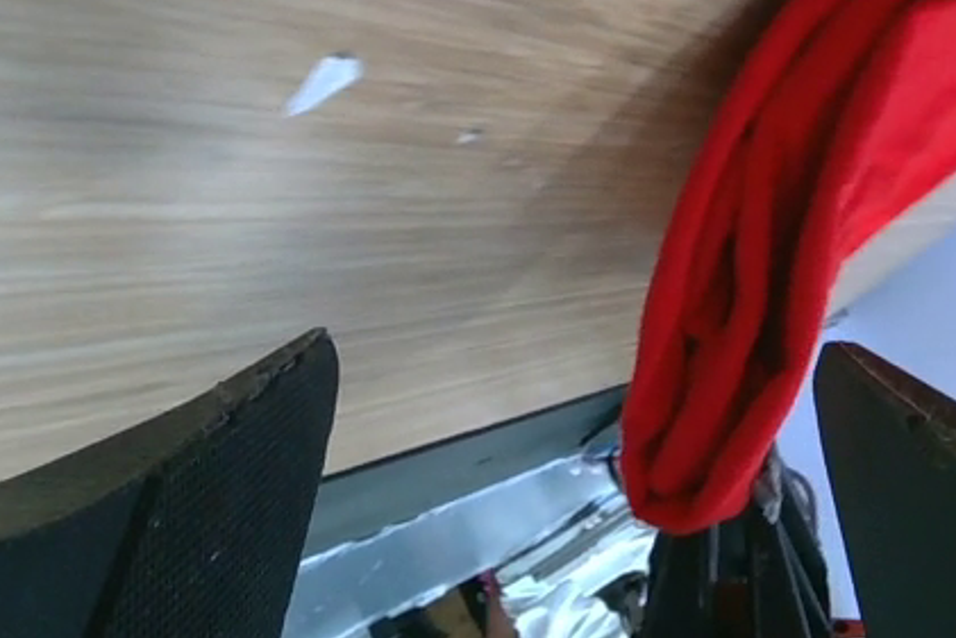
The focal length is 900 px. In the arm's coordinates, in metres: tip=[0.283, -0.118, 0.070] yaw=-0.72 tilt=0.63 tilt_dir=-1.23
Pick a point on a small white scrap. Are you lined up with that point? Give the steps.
Small white scrap: at (339, 71)
Going straight down, the gripper lands at: (415, 79)
Gap right in the picture ~ -0.013 m
Gap up in the picture ~ 0.013 m
Picture right, in the arm's axes = (cos(yaw), sin(yaw)) = (cos(-0.72), sin(-0.72)) = (0.752, -0.659)
Picture up, in the arm's axes = (-sin(yaw), cos(yaw)) = (0.659, 0.752)
Move = gap right * picture right + gap up * picture up = -0.013 * (0.752, -0.659) + 0.013 * (0.659, 0.752) = (-0.001, 0.018) m
Goal = tip + move = (0.283, -0.118) + (-0.001, 0.018) = (0.282, -0.100) m
Distance to move = sqrt((-0.001)**2 + 0.018**2) = 0.018 m
Lined up (within 0.02 m)? 0.018 < 0.02, so yes
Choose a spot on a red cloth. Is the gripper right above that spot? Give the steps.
Red cloth: at (934, 28)
Going straight down, the gripper lands at: (415, 79)
Gap right in the picture ~ 0.109 m
Gap up in the picture ~ -0.024 m (measured parallel to the ground, though from here the point appears above the landing spot)
Picture right, in the arm's axes = (cos(yaw), sin(yaw)) = (cos(-0.72), sin(-0.72)) = (0.752, -0.659)
Picture up, in the arm's axes = (-sin(yaw), cos(yaw)) = (0.659, 0.752)
Move = gap right * picture right + gap up * picture up = 0.109 * (0.752, -0.659) + (-0.024) * (0.659, 0.752) = (0.066, -0.090) m
Goal = tip + move = (0.283, -0.118) + (0.066, -0.090) = (0.349, -0.208) m
Distance to move = sqrt(0.066**2 + (-0.090)**2) = 0.112 m
Lined up (within 0.02 m)? 0.112 >= 0.02, so no
